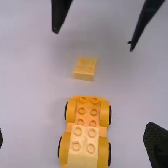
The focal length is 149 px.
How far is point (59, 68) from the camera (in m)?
0.271
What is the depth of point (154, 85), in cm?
23.4
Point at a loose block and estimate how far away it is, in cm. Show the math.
Position in the image: (84, 68)
Edges: (75, 66), (95, 70)
Size in the image = √((95 - 75)² + (70 - 66)²) = 20 px
Actual size ≈ 3.5 cm
Depth = focal length · actual size / size in the image = 149 · 3.5 / 20 = 26.1 cm
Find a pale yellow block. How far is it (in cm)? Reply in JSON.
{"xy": [83, 149], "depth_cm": 15.9}
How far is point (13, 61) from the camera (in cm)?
29.3
